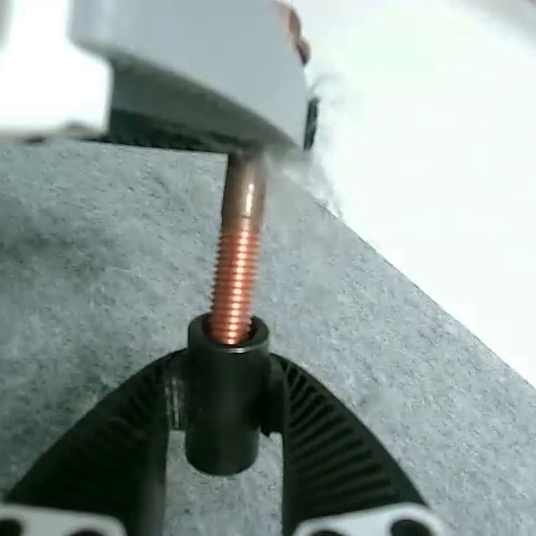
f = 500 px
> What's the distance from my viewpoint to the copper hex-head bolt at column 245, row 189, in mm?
Around 107 mm
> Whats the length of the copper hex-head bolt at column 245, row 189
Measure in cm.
Around 4.0 cm
